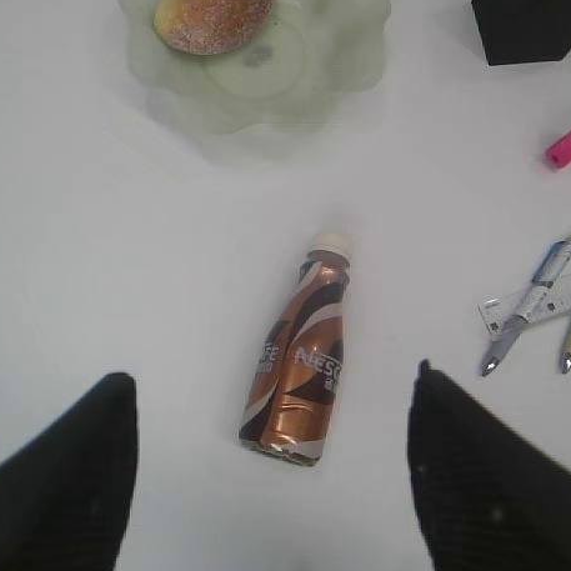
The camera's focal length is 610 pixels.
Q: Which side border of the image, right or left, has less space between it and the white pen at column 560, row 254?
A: Right
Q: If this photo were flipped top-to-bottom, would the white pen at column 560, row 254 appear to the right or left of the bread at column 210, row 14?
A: Right
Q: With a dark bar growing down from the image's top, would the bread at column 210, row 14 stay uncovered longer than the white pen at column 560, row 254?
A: No
